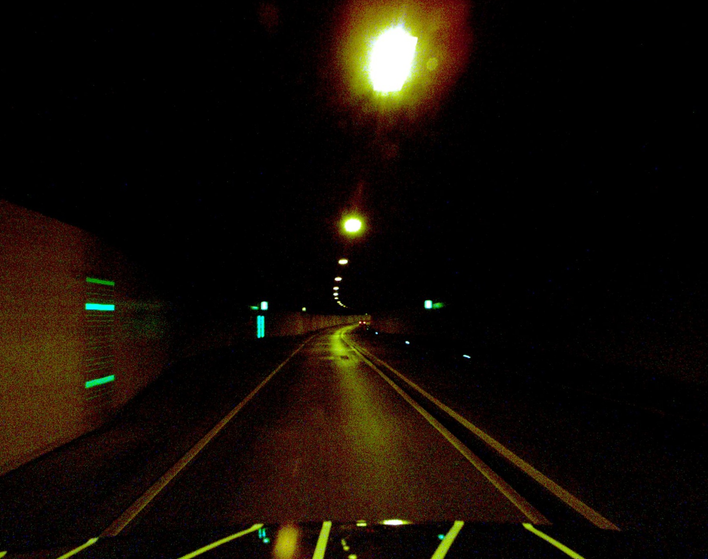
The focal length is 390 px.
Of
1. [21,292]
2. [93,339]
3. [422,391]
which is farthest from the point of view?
[422,391]

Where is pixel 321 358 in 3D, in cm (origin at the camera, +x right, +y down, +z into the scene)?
(-146, 356, 1704)

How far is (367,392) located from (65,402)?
5.90 metres

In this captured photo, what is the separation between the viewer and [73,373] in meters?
4.39

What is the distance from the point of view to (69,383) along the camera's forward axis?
169 inches

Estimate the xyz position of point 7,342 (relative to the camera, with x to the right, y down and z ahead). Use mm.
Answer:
(-3319, 596, 3472)

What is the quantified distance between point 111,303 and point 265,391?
4.49 meters

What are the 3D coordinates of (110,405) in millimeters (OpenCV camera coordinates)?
(-3642, 1887, 5417)

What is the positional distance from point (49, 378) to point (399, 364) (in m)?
11.6

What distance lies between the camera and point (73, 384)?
4382 millimetres

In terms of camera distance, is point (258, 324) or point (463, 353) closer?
point (463, 353)

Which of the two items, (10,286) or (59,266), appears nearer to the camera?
(10,286)

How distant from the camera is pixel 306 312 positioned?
49996mm

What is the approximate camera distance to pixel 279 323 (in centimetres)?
3719

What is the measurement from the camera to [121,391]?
236 inches

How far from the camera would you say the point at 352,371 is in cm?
1232

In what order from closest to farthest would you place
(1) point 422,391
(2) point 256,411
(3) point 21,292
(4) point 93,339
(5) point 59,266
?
(3) point 21,292
(5) point 59,266
(4) point 93,339
(2) point 256,411
(1) point 422,391

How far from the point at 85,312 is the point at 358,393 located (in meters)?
5.68

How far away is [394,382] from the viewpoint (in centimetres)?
1016

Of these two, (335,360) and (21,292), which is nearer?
(21,292)

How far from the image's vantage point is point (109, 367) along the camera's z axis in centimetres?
545

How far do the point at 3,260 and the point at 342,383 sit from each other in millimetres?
7792

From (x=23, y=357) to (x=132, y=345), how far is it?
135 inches
